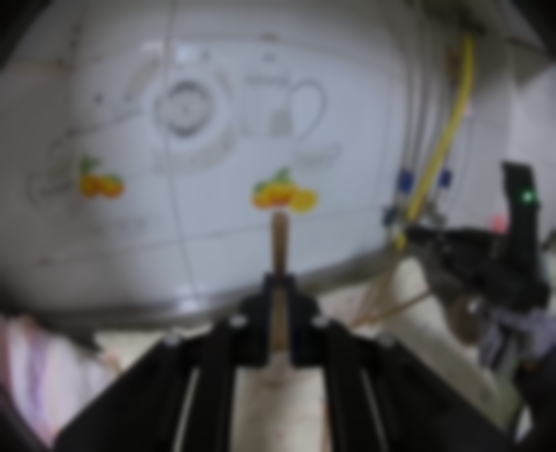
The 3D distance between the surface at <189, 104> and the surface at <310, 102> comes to 148 mm.
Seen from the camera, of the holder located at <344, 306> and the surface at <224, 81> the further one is the holder located at <344, 306>.
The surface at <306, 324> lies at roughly 77 mm from the camera.
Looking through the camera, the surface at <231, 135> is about 228 mm away.
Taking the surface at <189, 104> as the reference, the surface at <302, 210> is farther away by 127 mm.
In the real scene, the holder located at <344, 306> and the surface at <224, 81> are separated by 355 mm, point to point.
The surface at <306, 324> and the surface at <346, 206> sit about 299 mm from each other.
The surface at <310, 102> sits 241 mm from the camera.
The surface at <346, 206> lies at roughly 349 mm from the camera.
